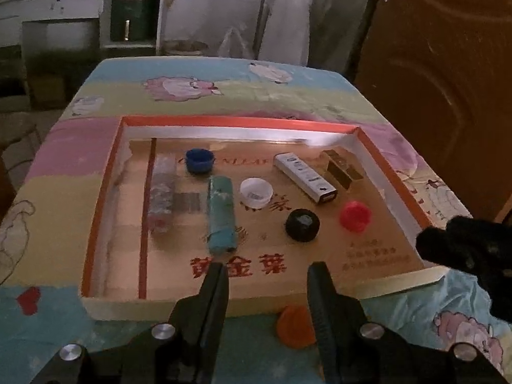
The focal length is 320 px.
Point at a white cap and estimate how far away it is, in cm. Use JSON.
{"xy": [256, 192], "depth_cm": 28.9}
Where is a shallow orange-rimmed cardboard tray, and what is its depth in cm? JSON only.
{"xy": [106, 193], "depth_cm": 24.6}
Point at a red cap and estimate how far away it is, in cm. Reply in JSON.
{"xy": [354, 217], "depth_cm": 29.3}
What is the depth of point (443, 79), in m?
0.704
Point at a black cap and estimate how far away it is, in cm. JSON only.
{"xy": [302, 225], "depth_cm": 26.9}
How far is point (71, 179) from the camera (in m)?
0.271
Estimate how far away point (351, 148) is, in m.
0.403
